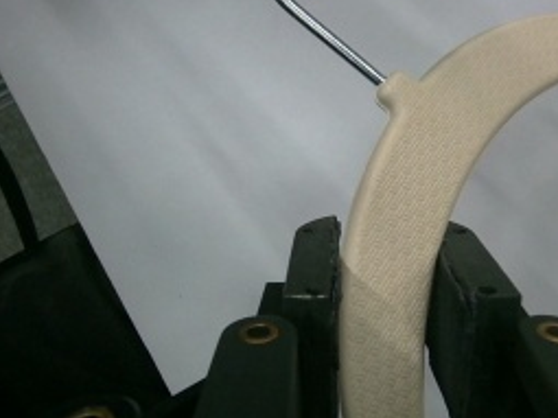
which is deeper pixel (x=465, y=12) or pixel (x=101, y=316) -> pixel (x=101, y=316)
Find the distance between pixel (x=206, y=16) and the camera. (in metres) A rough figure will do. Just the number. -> 0.22
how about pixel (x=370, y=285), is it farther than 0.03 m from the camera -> yes
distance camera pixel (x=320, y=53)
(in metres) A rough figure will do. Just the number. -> 0.20
